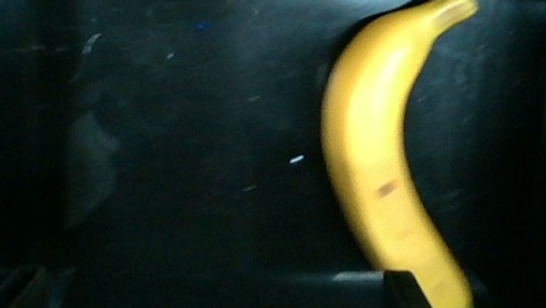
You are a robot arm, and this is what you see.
If the robot kept only the right half of the image, would the banana at <385, 153> still be visible?
1) yes 2) no
1
If I slice the image with a vertical cut through the gripper, which piece, right or left, would not contain the banana at <385, 153>?
1) left 2) right
1
